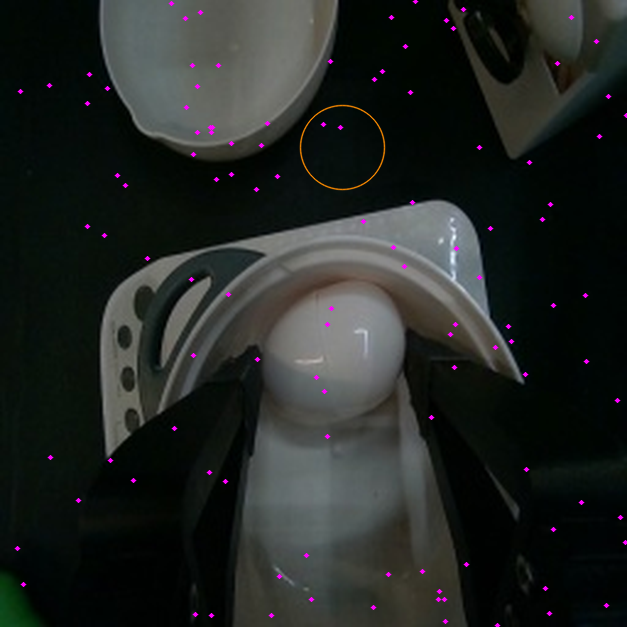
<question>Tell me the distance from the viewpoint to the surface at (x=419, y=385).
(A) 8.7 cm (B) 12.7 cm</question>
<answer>(B)</answer>
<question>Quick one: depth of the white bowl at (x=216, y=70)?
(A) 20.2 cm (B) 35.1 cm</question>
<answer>(A)</answer>
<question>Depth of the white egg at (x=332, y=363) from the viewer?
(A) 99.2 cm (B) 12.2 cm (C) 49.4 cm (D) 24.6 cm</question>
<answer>(B)</answer>
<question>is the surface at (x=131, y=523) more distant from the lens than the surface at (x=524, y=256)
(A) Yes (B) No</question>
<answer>(B)</answer>
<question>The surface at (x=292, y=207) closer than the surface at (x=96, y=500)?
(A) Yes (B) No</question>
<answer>(B)</answer>
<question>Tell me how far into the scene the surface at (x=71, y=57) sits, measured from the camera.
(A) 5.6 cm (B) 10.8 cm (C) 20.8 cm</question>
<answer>(C)</answer>
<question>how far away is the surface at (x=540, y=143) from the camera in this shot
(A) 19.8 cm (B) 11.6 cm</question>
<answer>(A)</answer>
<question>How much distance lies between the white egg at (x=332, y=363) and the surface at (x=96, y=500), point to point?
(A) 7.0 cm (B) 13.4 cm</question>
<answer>(A)</answer>
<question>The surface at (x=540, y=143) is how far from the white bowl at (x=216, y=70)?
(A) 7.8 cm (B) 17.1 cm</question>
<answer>(B)</answer>
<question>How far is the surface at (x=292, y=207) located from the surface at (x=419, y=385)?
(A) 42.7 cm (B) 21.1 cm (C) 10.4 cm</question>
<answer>(C)</answer>
